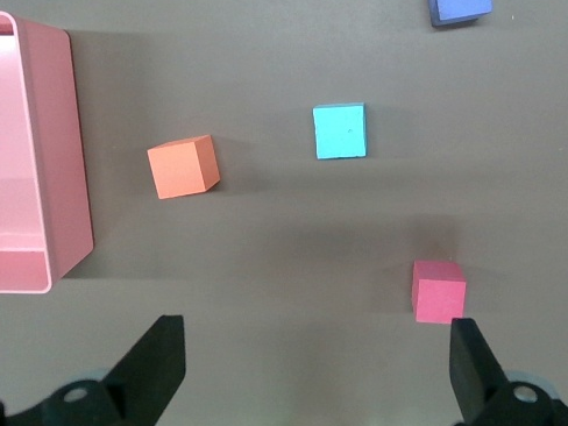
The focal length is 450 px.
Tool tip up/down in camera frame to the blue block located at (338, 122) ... up
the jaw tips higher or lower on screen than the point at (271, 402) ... higher
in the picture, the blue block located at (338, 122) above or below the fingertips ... above
